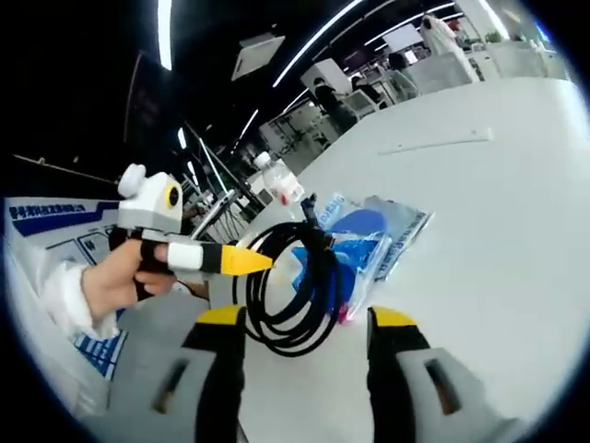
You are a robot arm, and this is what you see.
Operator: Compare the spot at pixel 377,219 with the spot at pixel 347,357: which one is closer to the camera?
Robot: The spot at pixel 347,357
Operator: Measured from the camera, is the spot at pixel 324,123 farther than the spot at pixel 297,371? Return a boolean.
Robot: True
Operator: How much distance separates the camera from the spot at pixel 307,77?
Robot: 4.58 metres
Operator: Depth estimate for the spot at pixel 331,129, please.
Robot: 3.98 metres
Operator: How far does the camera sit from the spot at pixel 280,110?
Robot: 4.88 metres
